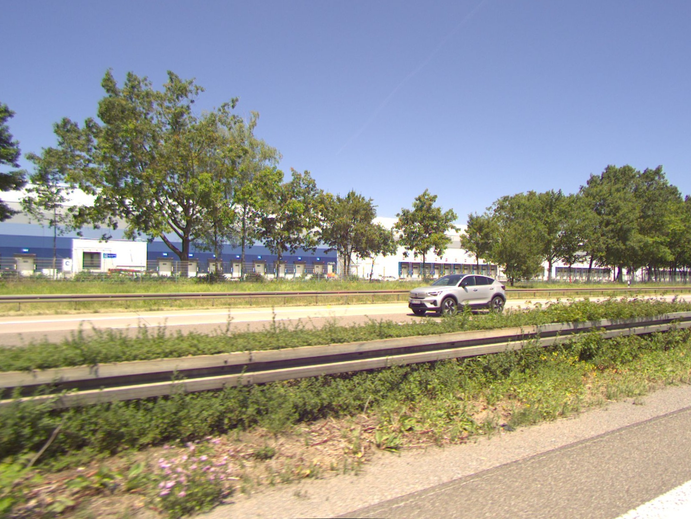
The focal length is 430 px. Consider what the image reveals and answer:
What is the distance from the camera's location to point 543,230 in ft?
197

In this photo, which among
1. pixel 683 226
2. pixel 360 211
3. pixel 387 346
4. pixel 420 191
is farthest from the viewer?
pixel 683 226

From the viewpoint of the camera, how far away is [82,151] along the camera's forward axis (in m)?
33.1

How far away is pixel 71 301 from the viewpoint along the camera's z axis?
18.7m

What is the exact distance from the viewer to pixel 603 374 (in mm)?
5989

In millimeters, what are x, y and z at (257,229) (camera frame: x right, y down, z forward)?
(-9565, -3116, 45990)

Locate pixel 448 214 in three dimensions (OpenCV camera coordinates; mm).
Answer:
(11811, -4965, 49175)

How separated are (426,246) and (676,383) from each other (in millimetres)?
42648

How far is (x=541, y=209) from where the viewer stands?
220ft

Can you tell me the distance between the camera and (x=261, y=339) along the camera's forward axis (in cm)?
393

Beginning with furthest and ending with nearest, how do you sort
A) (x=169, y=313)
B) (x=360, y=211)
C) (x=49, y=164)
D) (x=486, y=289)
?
1. (x=360, y=211)
2. (x=49, y=164)
3. (x=486, y=289)
4. (x=169, y=313)

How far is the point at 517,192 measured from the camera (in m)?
78.4

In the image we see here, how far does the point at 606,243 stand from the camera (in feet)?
220

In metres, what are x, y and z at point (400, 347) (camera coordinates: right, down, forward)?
(0.62, 0.95, 4.78)

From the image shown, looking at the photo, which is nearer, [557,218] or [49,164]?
[49,164]

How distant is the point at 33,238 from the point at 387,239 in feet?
218

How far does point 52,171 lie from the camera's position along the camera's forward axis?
33066 mm

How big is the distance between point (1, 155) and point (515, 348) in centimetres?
3727

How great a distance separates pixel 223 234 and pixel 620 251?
59908mm

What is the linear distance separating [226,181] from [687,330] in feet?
112

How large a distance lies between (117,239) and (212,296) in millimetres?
57553

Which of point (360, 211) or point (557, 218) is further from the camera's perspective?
point (557, 218)
